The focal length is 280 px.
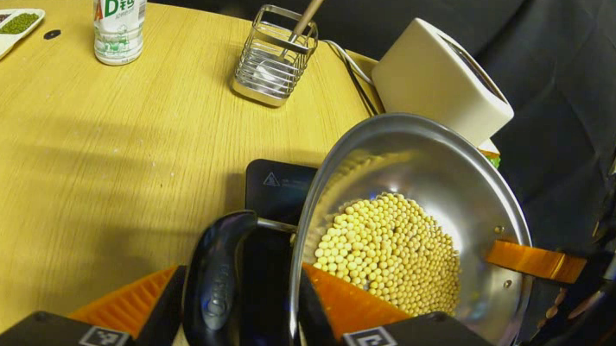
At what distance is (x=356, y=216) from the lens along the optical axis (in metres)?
0.23

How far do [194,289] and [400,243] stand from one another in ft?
0.62

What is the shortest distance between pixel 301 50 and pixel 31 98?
0.32m

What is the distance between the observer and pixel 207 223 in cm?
22.2

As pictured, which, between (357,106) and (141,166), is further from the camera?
(357,106)

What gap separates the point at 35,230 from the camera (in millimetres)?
137

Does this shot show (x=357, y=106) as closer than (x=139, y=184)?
No

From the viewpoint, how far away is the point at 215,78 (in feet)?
1.06

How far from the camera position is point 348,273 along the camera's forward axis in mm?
194

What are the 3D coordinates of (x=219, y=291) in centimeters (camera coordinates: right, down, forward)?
(-3.1, 5.3, 9.4)

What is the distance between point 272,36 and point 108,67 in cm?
21.3

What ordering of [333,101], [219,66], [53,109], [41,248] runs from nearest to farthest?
1. [41,248]
2. [53,109]
3. [219,66]
4. [333,101]

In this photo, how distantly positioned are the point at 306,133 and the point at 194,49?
216mm

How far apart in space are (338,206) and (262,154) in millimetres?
115

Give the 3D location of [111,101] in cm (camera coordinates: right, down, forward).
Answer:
(-21.1, -8.6, 23.4)

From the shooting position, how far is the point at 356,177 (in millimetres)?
224

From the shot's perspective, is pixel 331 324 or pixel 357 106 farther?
pixel 357 106

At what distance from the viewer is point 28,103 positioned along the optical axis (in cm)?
17.5

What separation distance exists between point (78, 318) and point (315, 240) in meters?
0.16

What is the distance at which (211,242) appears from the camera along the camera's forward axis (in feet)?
0.36

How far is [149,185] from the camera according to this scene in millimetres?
214

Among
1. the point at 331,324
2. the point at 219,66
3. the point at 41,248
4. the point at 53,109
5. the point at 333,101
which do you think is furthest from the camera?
the point at 333,101

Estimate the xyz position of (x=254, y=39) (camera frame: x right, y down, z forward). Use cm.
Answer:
(-5.1, -16.3, 26.1)
